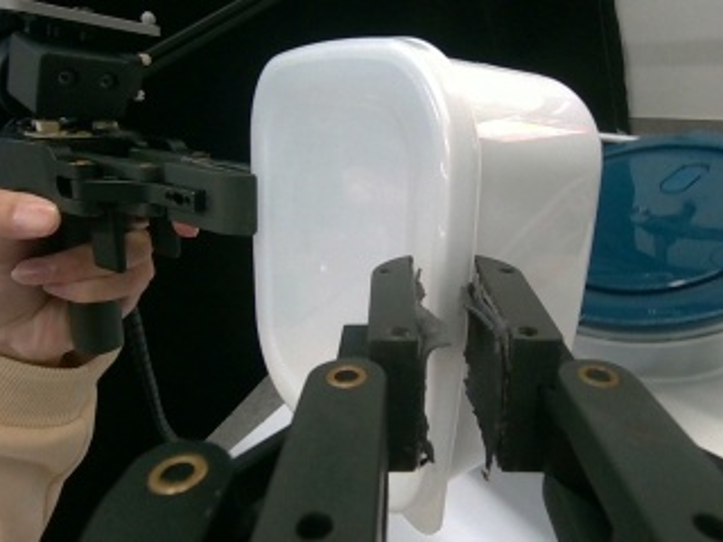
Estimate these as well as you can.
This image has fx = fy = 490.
**Question:** Next: the surface at column 321, row 520 or the surface at column 1, row 394, which is closer to the camera?
**Answer:** the surface at column 321, row 520

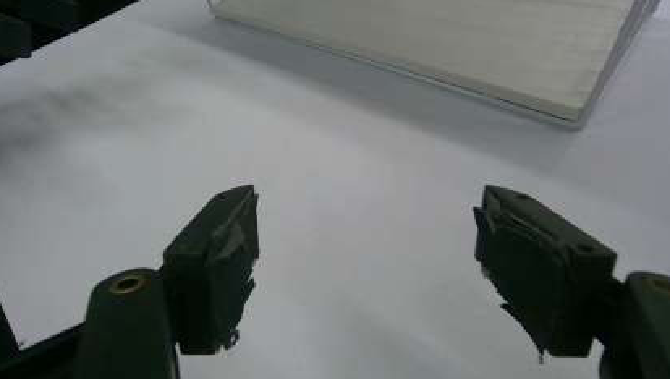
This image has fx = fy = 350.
**Question:** Next: the surface at column 499, row 203 or the surface at column 94, row 47, which is closer to the camera?
**Answer:** the surface at column 499, row 203

